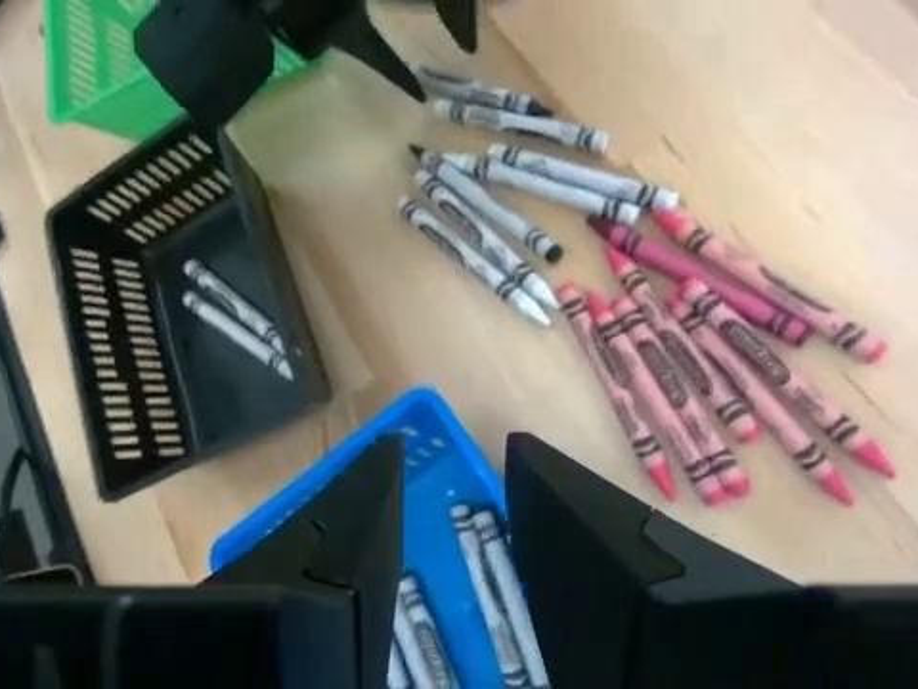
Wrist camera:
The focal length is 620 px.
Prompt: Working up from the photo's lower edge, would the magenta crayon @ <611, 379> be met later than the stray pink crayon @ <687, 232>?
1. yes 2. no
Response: 2

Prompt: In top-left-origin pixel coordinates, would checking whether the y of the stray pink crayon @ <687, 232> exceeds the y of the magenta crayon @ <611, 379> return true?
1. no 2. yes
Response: 1

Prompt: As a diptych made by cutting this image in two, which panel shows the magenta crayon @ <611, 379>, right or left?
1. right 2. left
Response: 1

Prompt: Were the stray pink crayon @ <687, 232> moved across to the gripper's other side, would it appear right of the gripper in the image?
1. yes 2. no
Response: 2

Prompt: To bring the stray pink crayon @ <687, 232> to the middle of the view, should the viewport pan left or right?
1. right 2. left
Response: 1

